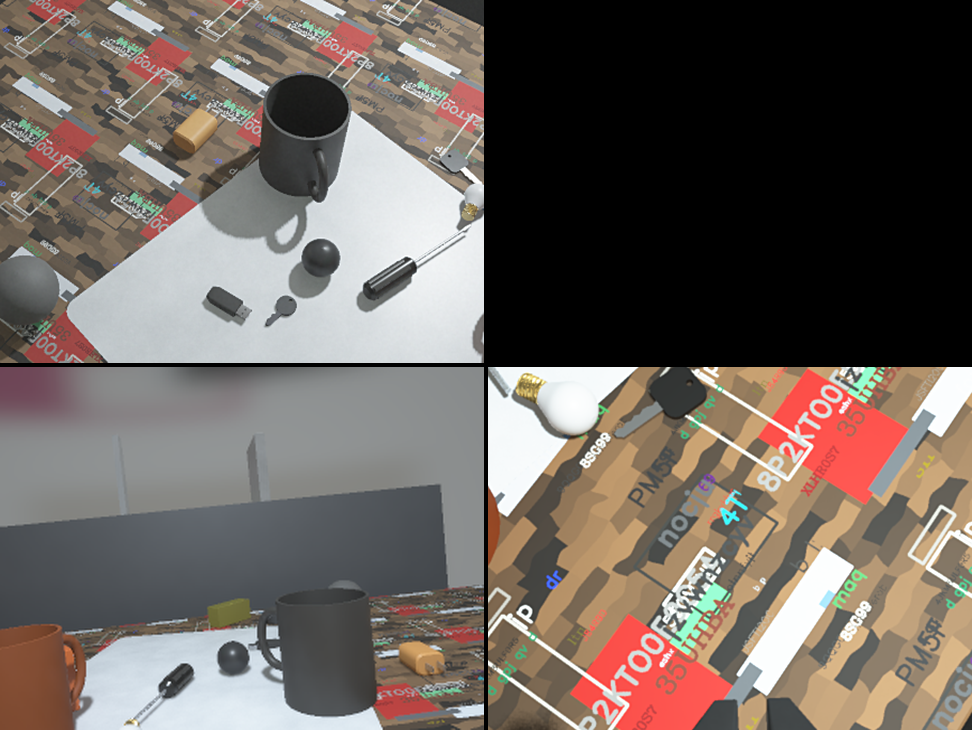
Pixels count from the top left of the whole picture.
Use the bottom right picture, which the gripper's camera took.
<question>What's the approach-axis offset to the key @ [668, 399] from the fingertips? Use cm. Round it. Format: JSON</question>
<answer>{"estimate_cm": 29}</answer>
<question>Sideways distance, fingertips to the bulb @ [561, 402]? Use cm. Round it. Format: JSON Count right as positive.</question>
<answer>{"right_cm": -9}</answer>
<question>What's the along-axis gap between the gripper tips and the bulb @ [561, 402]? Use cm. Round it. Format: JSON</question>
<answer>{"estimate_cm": 26}</answer>
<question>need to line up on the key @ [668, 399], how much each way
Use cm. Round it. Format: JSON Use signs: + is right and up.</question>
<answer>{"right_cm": -4, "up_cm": 0}</answer>
